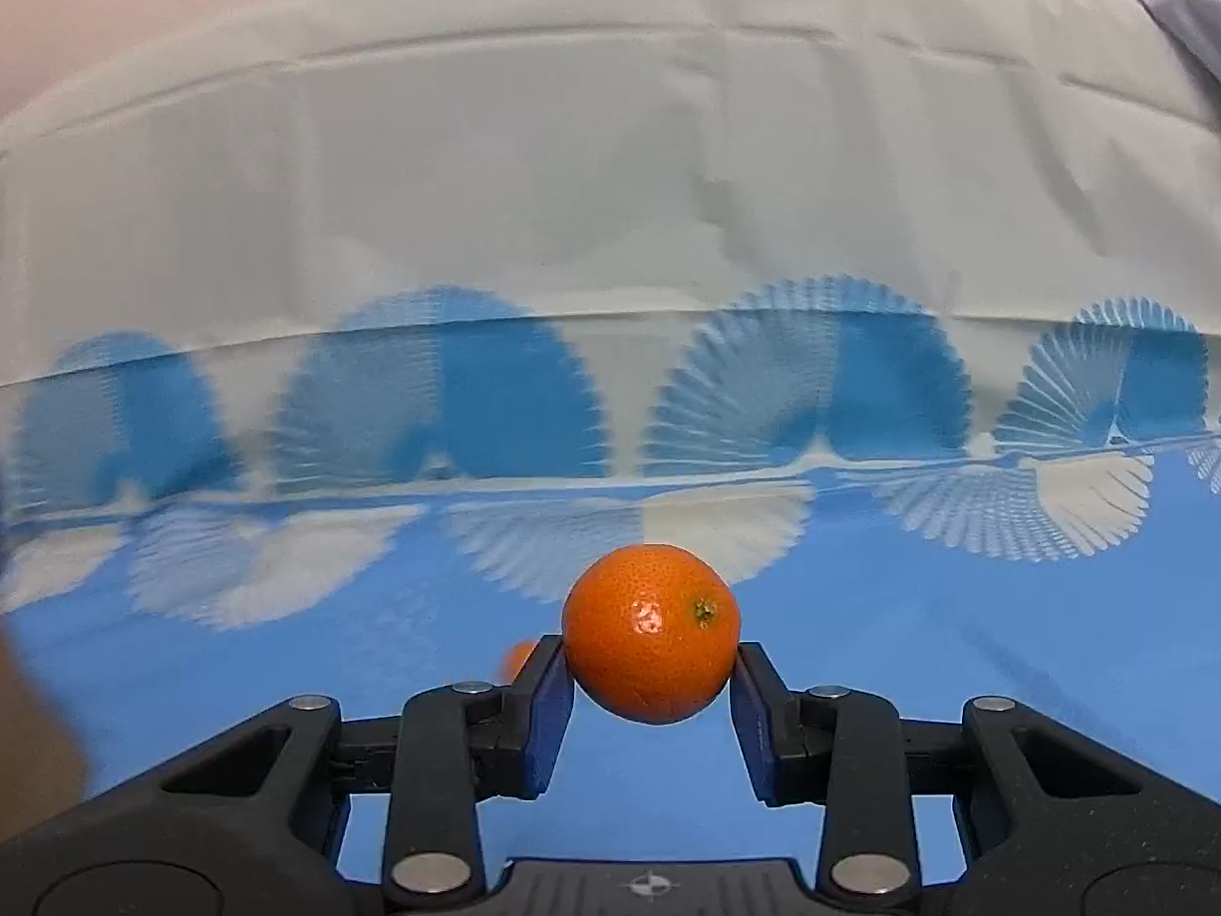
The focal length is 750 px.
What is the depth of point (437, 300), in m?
0.526
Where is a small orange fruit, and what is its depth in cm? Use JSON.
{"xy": [651, 622], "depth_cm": 12.9}
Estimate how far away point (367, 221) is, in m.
0.505
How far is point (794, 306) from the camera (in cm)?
54.8
